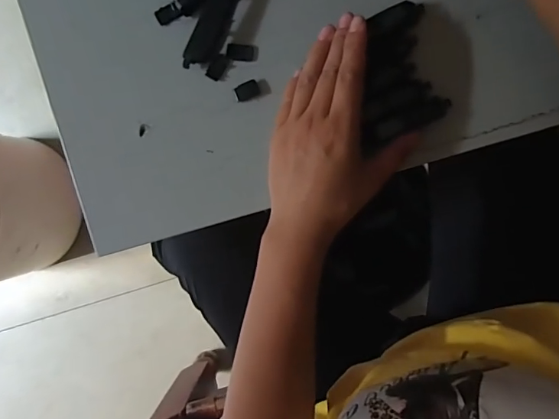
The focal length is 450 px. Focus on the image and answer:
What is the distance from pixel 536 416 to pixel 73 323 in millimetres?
1051

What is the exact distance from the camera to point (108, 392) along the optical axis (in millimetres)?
1093

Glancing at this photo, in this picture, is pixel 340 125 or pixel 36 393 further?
pixel 36 393

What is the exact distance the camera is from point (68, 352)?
3.574 feet

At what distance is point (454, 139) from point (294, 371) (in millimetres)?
212

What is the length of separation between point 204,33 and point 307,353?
10.17 inches

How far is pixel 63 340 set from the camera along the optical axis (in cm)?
107.9

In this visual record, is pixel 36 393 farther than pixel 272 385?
Yes

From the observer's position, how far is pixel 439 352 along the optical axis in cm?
33.0

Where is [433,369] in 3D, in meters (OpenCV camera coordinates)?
(0.103, 0.107, 0.298)

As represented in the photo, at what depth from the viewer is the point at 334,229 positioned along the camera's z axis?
32.6 centimetres

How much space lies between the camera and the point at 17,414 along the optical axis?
43.05 inches

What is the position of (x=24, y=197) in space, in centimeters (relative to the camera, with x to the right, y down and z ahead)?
(-45.1, -2.1, 79.0)

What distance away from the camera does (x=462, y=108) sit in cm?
34.3

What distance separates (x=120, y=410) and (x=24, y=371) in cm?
24.8

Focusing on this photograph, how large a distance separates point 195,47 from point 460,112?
21.2cm

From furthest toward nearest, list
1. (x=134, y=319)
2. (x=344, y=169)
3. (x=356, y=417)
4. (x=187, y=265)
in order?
1. (x=134, y=319)
2. (x=187, y=265)
3. (x=344, y=169)
4. (x=356, y=417)

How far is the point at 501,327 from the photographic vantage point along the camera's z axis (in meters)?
0.331

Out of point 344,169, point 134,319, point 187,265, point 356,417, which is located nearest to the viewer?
point 356,417

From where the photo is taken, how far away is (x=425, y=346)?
0.357 metres

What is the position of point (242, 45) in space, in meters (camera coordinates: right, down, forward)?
(-0.029, -0.131, 0.358)

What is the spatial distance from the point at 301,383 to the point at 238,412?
0.050m

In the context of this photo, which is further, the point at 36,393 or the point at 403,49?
the point at 36,393
